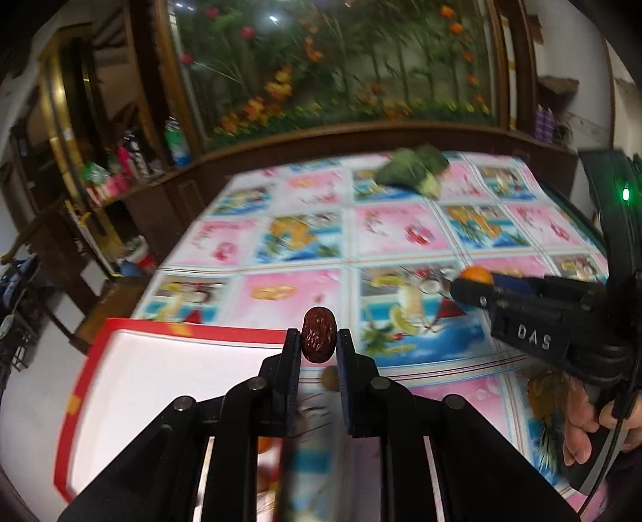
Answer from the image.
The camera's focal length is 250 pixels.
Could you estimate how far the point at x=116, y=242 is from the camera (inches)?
60.1 inches
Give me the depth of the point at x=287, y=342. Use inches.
4.2 inches
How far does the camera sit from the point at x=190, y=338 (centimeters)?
23.1 centimeters
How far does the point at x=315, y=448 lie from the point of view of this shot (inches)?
6.0 inches
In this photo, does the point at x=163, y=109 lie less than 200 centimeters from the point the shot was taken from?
yes
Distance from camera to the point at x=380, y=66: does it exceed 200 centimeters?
no
